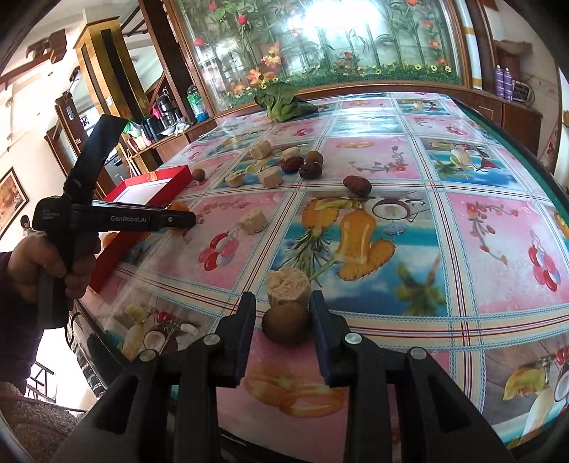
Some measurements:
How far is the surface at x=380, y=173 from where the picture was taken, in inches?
8.4 in
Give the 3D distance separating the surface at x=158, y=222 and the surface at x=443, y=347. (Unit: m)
0.222 m
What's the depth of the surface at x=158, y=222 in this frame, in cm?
16.7 cm
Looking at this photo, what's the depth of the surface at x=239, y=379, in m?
0.067 m
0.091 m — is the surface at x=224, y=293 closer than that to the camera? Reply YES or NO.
NO
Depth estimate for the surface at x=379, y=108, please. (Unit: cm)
41.3 cm
